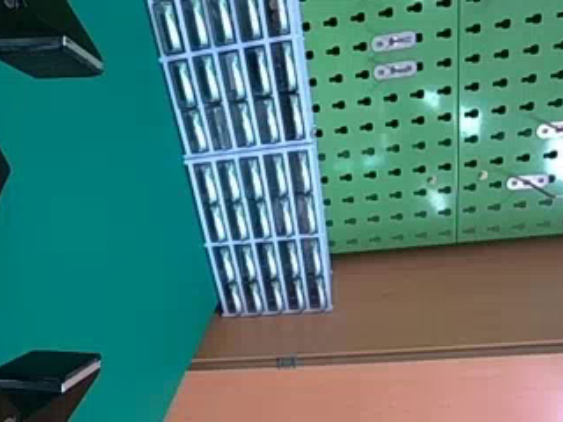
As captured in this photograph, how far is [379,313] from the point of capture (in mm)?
711

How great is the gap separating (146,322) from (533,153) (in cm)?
75.1

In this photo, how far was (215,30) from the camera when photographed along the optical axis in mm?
580

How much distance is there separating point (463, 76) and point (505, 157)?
182mm

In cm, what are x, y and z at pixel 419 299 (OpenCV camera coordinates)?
(26.6, 17.2, 72.7)

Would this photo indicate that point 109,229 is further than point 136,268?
No

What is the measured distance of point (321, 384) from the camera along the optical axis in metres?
0.651

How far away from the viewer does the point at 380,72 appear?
0.711 m

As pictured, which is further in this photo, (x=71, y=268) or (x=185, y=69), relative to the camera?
(x=185, y=69)

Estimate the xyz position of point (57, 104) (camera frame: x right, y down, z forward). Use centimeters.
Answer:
(-22.2, -10.6, 37.7)

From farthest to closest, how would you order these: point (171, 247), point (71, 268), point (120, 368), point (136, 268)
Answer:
point (171, 247) → point (136, 268) → point (120, 368) → point (71, 268)

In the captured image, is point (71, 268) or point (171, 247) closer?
point (71, 268)

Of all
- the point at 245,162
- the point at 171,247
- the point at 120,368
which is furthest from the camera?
the point at 245,162

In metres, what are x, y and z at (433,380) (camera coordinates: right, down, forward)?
(0.254, 0.283, 0.624)

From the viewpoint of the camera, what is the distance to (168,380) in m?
0.529

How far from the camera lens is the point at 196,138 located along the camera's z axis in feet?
2.131

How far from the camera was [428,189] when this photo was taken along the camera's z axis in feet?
2.560

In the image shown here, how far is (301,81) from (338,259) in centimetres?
44.6

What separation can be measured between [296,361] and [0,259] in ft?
1.555

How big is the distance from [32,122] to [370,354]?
570 millimetres

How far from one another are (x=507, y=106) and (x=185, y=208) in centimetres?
62.0

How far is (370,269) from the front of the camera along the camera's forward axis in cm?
83.8

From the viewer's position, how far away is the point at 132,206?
0.494 m
